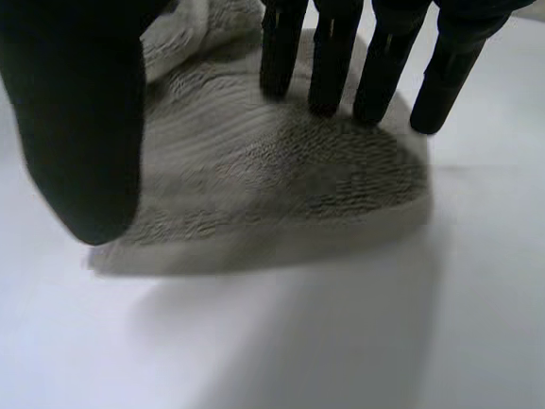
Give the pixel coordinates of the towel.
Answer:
(285,172)

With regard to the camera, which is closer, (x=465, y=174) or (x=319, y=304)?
(x=319, y=304)

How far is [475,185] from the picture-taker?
219mm

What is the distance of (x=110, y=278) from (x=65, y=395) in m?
0.047

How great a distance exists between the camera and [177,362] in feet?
0.434

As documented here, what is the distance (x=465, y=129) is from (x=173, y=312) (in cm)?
23.8

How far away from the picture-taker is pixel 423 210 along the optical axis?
199 millimetres

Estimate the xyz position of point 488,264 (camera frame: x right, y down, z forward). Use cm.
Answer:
(10.2, 2.8, 17.4)

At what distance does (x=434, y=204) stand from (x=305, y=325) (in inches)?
4.24

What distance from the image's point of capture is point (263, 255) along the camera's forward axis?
170 millimetres

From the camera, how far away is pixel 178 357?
0.133 metres

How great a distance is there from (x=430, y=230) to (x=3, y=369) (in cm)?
18.9

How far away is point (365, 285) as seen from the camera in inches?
6.32

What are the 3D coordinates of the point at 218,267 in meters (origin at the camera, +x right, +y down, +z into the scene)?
(-0.024, 0.028, 0.164)

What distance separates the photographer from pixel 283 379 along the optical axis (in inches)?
5.08

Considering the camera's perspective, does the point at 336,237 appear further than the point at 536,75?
No

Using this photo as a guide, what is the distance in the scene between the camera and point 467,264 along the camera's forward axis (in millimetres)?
172

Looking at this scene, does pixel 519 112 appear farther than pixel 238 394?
Yes
